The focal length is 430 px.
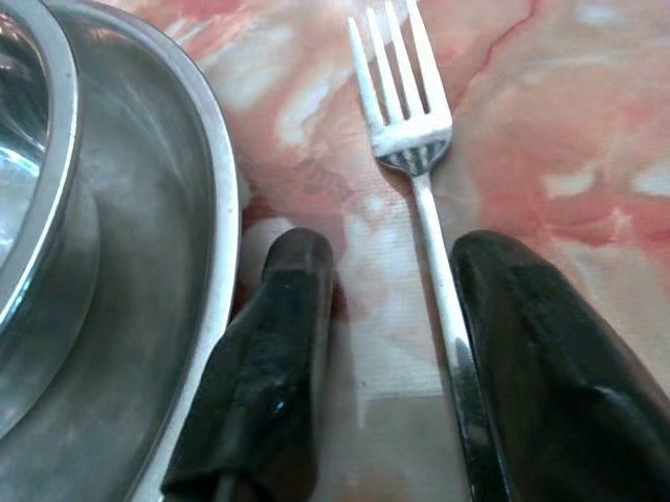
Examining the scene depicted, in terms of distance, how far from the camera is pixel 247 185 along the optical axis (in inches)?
4.71

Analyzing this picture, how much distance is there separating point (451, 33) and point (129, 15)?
96mm

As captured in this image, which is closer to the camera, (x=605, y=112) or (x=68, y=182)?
(x=68, y=182)

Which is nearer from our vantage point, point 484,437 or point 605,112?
point 484,437

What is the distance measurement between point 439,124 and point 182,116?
0.070 m

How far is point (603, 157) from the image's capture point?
0.106m

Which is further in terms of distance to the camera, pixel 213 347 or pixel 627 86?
pixel 627 86

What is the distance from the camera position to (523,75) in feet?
0.402

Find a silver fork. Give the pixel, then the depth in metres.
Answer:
(420, 156), 0.116 metres

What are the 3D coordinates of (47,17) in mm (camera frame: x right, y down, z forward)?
(-57, -46, 84)

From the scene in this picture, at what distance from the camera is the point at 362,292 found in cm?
10.4

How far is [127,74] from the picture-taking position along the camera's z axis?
0.408 ft

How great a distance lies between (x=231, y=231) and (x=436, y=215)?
2.19 inches

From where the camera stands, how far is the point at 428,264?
0.343ft

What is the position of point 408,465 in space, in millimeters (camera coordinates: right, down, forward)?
(15, 45, 84)

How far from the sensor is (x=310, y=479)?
0.210 feet

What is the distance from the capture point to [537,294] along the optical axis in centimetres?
6.7

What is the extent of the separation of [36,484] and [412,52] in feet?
0.499
